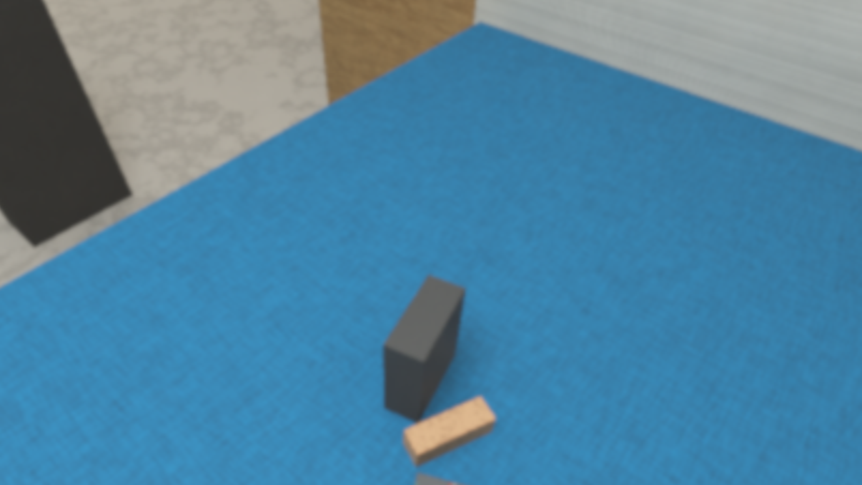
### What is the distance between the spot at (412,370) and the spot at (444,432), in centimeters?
5.8

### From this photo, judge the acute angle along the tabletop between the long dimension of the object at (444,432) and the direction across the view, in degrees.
28

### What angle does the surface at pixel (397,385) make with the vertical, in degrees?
0

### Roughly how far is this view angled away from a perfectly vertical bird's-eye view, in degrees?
47

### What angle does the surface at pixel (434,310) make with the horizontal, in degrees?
0

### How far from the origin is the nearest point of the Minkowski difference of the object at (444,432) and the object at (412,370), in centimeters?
0.9

